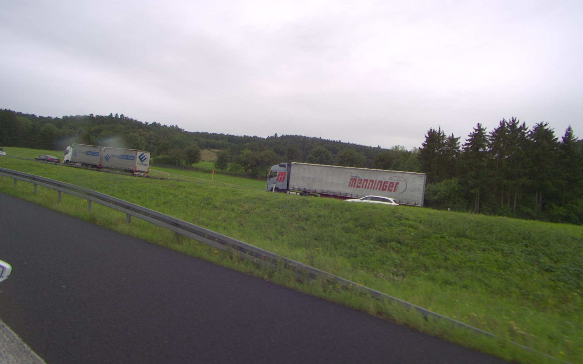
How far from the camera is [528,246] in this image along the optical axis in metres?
8.15

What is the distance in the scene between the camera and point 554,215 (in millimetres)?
50478

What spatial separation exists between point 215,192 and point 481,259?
35.7 ft

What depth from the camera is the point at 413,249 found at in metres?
8.29

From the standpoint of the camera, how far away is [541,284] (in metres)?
6.41

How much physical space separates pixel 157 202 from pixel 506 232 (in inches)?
495

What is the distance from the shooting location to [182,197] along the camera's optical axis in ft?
42.4

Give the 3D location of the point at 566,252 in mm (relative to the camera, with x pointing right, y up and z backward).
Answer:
(6883, -1520, -7530)

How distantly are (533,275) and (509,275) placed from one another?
20.1 inches

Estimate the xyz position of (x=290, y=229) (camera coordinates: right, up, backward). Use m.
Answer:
(-0.08, -1.20, -9.62)

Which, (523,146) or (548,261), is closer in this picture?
(548,261)

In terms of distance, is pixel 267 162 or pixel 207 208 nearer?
pixel 207 208

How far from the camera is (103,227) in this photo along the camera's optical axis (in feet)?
24.2

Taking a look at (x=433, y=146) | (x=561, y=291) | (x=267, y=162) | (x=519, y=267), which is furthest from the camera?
(x=267, y=162)

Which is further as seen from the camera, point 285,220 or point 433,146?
point 433,146

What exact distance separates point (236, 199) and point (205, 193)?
2025 mm

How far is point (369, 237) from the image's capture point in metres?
9.02

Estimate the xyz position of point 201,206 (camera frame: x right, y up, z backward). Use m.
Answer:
(-3.63, -0.63, -11.92)

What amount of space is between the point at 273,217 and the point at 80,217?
18.8ft

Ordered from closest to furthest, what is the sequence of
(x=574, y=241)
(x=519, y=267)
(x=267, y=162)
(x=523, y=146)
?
1. (x=519, y=267)
2. (x=574, y=241)
3. (x=523, y=146)
4. (x=267, y=162)

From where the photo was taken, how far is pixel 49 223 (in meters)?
6.93

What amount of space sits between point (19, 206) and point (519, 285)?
42.6 ft

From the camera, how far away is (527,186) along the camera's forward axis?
5372cm
